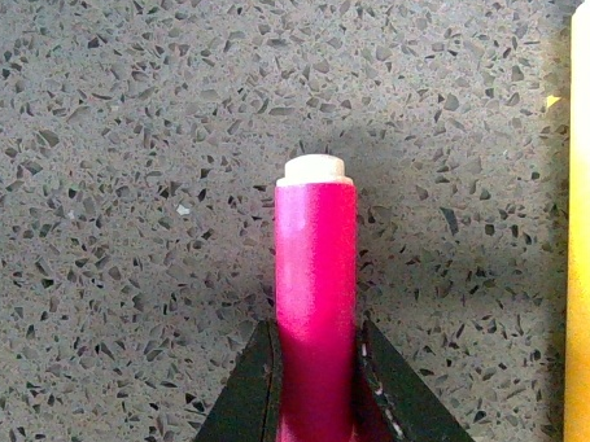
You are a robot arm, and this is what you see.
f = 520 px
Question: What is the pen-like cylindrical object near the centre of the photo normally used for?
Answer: It is normally used for writing or drawing.

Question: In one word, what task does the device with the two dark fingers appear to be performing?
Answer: Grasping

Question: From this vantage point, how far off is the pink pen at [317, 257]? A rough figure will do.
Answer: Around 89 mm.

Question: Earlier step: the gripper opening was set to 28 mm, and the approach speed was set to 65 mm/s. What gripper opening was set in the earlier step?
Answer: 28 mm

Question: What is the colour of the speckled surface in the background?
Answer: Grey with darker flecks

